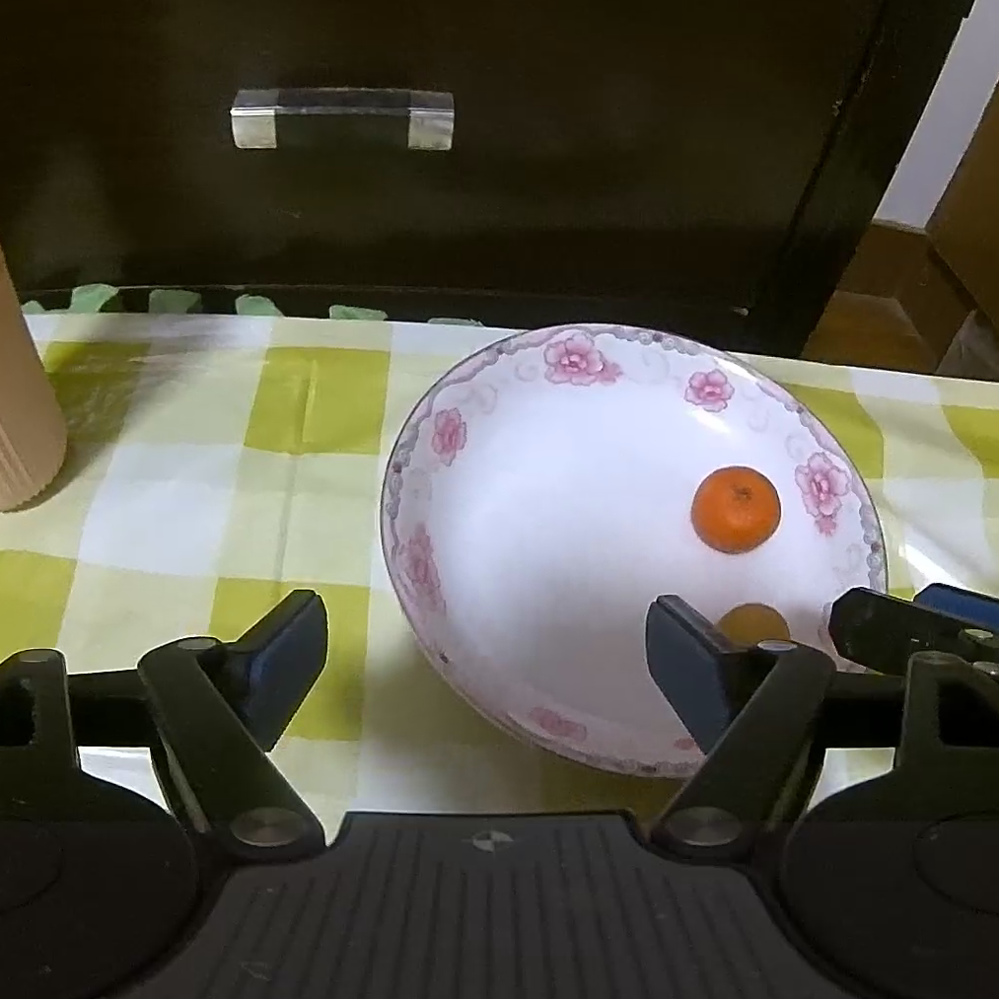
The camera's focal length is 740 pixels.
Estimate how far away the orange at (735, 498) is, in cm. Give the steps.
True size ≈ 3.3 cm
Edges: (735, 466), (735, 554)
Size in the image = 554 − 466 = 88 px
Depth = focal length × true size ÷ size in the image = 740 × 3.3 ÷ 88 = 27.8 cm
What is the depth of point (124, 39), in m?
0.243
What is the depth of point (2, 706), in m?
0.076
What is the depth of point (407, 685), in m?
0.234
